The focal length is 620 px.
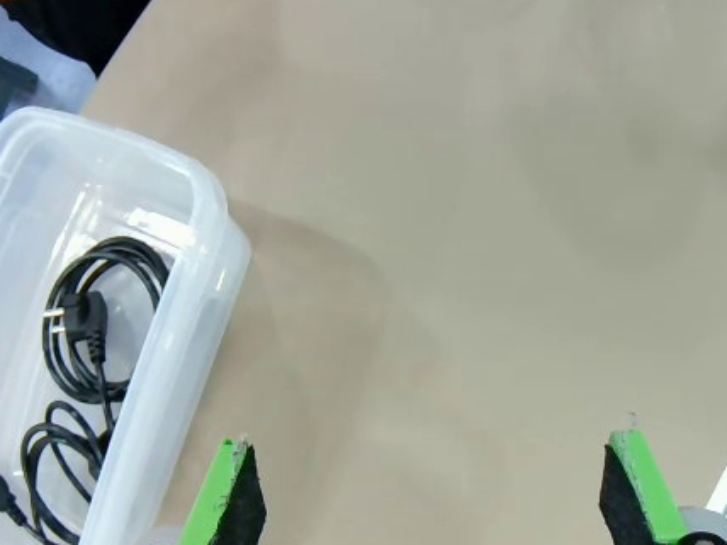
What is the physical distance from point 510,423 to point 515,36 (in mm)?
287

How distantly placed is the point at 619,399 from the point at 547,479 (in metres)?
0.071

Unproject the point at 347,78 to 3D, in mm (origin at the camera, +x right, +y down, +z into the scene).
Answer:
(-15, -150, 462)

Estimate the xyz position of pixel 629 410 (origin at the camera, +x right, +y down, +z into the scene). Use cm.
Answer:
(17.3, 9.0, 36.9)

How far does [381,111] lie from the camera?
45.0 cm

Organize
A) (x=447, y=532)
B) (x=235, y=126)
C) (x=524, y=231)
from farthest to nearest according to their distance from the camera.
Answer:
(x=235, y=126) > (x=524, y=231) > (x=447, y=532)

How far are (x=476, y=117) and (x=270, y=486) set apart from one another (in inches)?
11.85

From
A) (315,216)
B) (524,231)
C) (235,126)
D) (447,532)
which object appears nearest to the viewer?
(447,532)

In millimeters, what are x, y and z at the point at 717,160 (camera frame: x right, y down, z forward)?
(253, -83, 387)

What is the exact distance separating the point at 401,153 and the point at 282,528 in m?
0.280

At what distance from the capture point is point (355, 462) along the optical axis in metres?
0.402

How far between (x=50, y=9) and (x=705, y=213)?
83.0cm

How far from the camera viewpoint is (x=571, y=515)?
14.31 inches

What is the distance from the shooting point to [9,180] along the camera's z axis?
0.407m

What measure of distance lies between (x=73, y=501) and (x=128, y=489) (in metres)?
0.136

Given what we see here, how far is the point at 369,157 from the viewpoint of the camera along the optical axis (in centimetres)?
44.4

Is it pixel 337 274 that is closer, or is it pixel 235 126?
pixel 337 274

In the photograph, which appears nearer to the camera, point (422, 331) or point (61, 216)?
point (422, 331)

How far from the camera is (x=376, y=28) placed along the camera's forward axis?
18.38 inches

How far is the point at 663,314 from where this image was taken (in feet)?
1.234

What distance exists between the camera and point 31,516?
427mm

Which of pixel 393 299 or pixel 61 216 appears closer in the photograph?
pixel 393 299

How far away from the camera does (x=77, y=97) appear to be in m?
1.647
